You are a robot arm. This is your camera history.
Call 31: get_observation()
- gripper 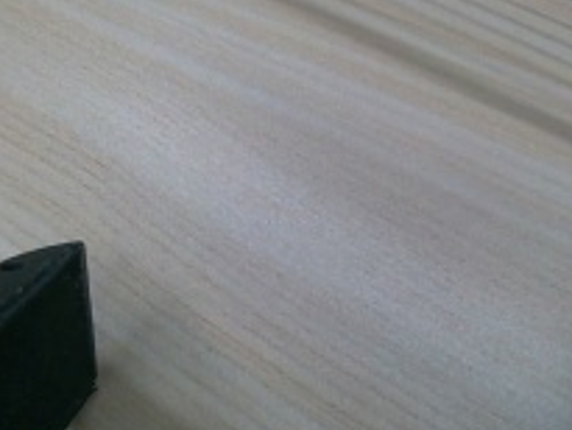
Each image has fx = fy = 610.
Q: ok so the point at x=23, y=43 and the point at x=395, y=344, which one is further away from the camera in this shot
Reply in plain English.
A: Farther: the point at x=23, y=43
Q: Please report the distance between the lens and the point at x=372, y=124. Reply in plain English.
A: Its depth is about 0.121 meters.
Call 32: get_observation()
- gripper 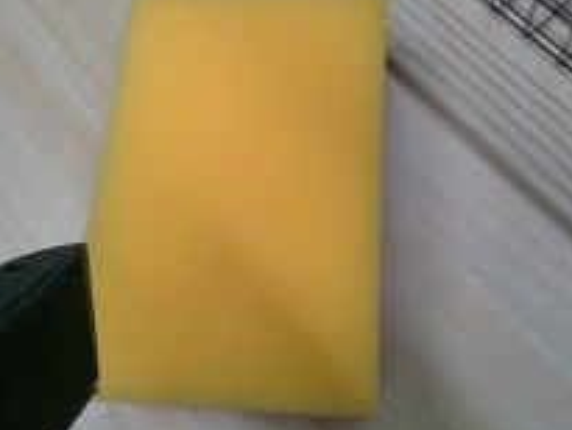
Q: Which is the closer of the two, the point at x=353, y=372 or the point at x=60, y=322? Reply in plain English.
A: The point at x=60, y=322 is closer to the camera.
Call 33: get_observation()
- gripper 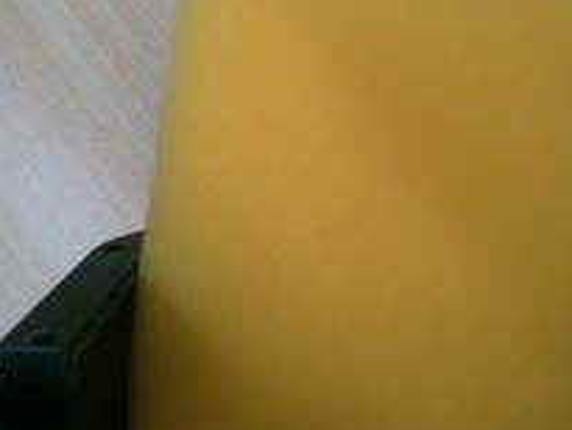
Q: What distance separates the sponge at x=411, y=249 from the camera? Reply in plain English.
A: About 0.067 meters from the camera.
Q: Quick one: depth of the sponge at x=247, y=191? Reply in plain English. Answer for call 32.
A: Maybe 0.145 meters.
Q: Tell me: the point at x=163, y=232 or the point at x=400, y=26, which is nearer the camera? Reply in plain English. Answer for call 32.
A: The point at x=163, y=232.
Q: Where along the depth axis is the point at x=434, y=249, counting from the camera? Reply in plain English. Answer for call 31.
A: The point at x=434, y=249 sits about 0.109 meters away.
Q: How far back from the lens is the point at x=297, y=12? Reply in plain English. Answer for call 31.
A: It's roughly 0.136 meters from the lens.
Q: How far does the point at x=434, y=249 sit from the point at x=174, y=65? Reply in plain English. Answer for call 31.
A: That's roughly 0.067 meters.
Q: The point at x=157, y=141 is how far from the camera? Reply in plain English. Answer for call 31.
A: It's 0.122 meters away.
